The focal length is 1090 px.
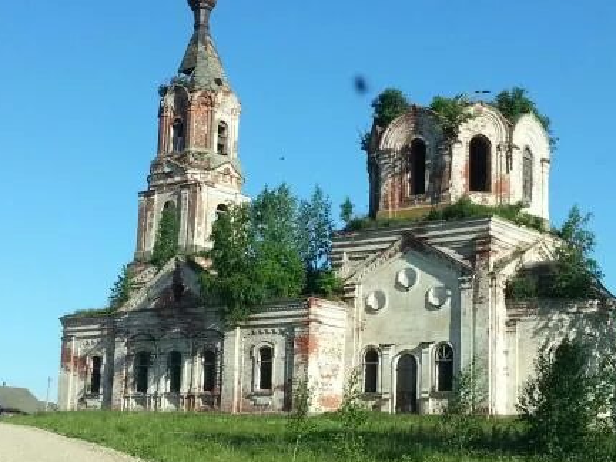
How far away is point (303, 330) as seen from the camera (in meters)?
34.8

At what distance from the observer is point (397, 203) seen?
1437 inches

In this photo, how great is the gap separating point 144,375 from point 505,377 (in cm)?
1431

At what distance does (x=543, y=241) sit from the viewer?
34929 mm

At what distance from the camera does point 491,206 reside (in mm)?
34758

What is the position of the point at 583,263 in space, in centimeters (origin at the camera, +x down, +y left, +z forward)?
(97, -830, 3258)

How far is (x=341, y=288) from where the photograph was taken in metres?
35.6

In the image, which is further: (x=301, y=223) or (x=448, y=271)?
(x=301, y=223)

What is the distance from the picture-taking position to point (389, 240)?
35494 millimetres

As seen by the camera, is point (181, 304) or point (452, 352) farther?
point (181, 304)

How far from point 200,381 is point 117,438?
1503 cm

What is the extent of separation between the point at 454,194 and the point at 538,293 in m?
4.68

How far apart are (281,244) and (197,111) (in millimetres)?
9191

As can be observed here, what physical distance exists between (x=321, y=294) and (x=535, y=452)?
54.7 feet

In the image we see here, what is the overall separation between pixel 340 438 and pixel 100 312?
80.4 ft

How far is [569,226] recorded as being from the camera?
112ft

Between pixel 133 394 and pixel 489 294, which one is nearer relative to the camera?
pixel 489 294

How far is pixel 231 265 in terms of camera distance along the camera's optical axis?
36.6m

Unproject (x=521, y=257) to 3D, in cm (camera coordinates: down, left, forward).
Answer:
(82, -665, 3380)

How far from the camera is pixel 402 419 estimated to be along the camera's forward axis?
29614mm

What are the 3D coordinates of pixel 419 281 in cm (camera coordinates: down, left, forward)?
(158, -350, 3393)
